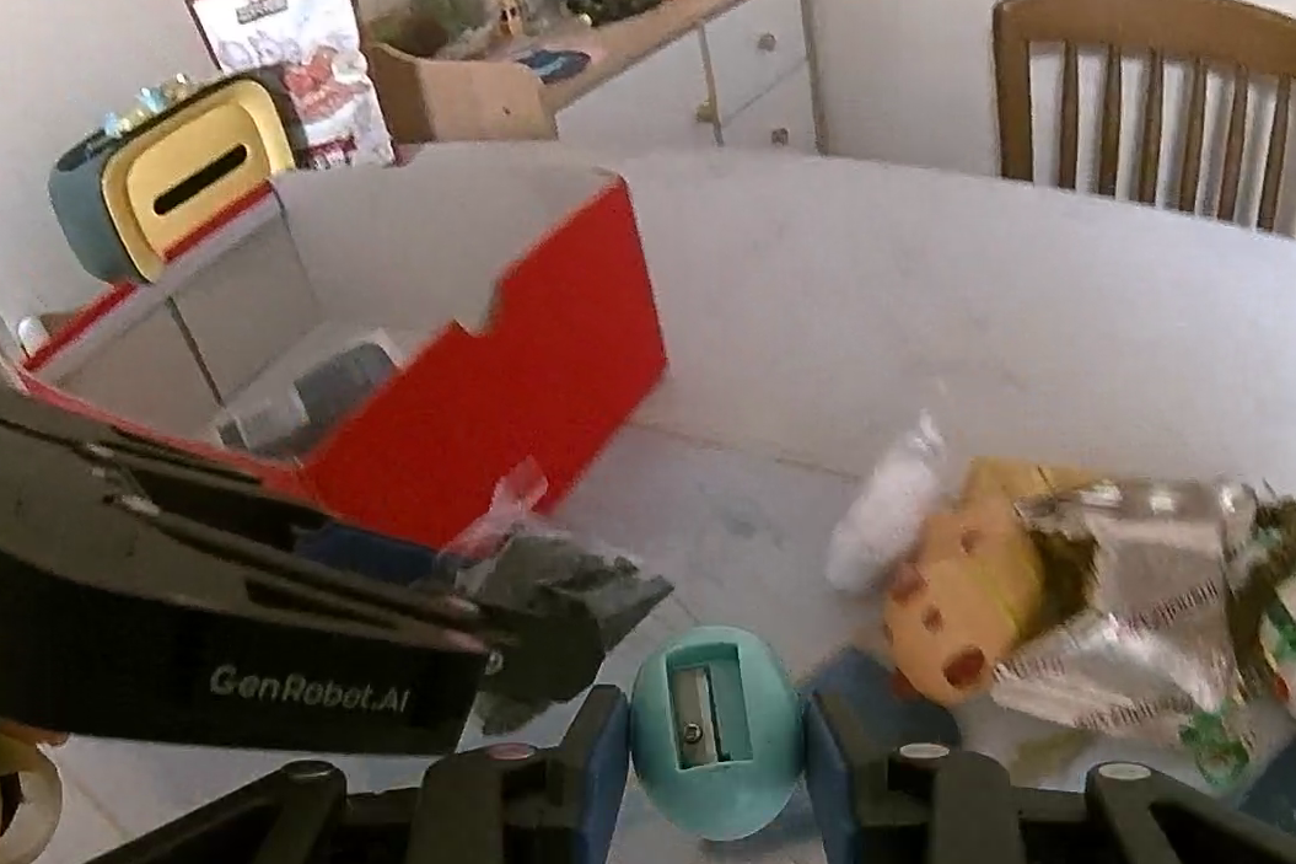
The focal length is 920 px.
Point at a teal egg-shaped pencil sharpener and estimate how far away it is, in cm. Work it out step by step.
Pixel: (713, 714)
Opposite edges: (717, 627), (717, 840)
Size in pixels = 840 − 627 = 213 px
Real size ≈ 3.3 cm
Distance = focal length × real size / size in pixels = 920 × 3.3 / 213 = 14.3 cm
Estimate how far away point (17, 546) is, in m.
0.085
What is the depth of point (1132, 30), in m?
0.884
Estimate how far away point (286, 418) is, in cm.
38.6
